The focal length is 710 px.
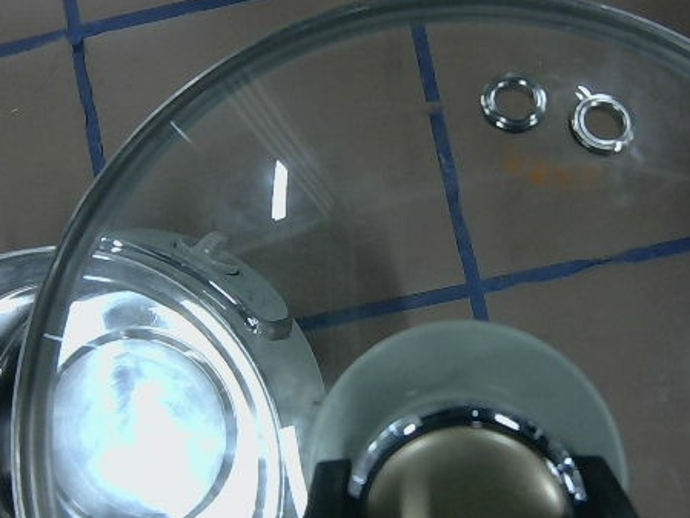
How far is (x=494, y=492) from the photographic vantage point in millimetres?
136

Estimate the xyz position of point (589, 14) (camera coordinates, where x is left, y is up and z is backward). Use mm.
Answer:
(-67, 67, -189)

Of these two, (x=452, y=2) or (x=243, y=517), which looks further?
(x=243, y=517)

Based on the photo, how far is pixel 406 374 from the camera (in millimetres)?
168

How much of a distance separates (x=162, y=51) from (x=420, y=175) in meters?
0.207

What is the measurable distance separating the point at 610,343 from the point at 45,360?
14.84 inches

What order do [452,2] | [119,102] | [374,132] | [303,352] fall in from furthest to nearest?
[119,102]
[374,132]
[303,352]
[452,2]

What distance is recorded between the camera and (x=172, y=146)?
8.18 inches

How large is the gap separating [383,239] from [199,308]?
0.156 m

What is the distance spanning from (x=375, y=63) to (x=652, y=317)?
25.1cm

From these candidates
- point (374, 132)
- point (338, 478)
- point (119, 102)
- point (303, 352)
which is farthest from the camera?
point (119, 102)

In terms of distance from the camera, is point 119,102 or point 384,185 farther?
point 119,102

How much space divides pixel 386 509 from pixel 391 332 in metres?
0.354

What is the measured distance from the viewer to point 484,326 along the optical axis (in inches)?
6.73

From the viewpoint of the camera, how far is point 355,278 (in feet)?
1.612

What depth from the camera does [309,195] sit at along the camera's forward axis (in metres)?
0.460

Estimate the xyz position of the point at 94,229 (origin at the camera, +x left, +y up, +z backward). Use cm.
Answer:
(7.1, 0.8, -21.0)

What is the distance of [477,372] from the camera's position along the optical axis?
164 mm

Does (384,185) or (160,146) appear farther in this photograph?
(384,185)

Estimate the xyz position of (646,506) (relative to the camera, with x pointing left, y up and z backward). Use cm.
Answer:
(-20.3, -16.8, -47.2)

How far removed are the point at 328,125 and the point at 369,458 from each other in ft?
1.089

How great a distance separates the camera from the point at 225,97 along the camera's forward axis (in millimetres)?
207

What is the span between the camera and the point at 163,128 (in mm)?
205
